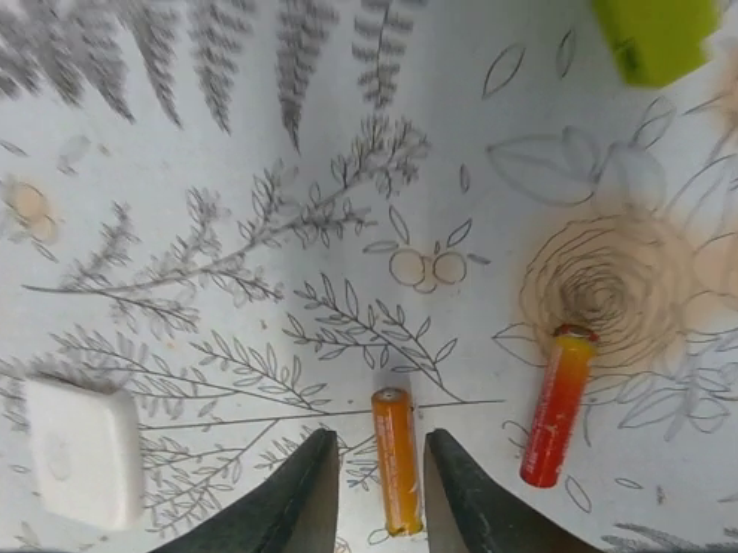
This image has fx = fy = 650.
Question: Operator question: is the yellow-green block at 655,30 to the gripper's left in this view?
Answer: Nope.

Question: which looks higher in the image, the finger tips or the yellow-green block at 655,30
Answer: The yellow-green block at 655,30.

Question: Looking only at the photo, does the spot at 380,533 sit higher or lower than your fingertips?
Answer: Lower.

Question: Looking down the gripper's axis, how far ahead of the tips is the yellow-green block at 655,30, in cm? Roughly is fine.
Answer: Roughly 3 centimetres.

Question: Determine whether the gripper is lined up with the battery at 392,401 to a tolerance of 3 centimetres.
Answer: Yep.

